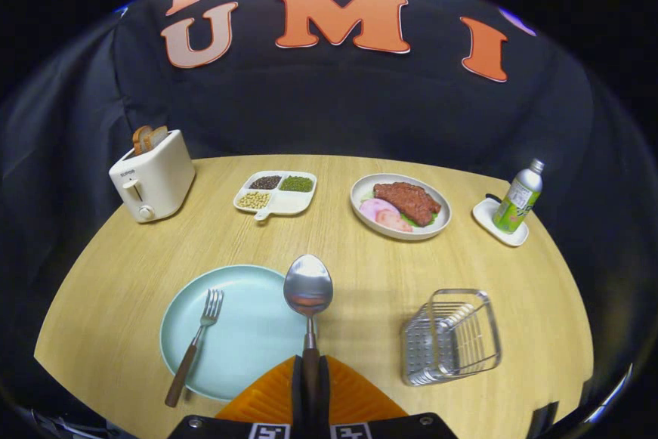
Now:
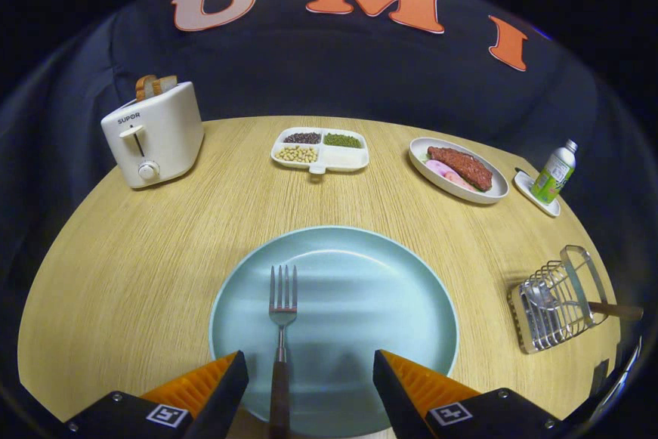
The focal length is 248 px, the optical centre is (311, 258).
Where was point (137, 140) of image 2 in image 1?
[136, 189]
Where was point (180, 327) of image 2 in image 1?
[152, 323]
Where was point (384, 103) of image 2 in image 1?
[358, 137]
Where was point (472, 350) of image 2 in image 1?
hidden
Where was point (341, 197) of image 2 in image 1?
[275, 238]
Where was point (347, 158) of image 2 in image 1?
[293, 202]
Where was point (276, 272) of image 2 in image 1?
[211, 293]
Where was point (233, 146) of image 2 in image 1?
[214, 188]
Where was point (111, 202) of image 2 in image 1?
[122, 231]
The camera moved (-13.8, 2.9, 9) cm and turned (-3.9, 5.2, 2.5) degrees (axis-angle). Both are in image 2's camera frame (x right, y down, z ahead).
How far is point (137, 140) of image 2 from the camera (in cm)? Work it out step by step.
In image 1: (136, 189)
Lens distortion: too large to triangulate
Depth by eye ~ 24.3 cm
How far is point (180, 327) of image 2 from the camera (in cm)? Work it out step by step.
In image 1: (152, 323)
Lens distortion: too large to triangulate
Depth by eye ~ 19.5 cm
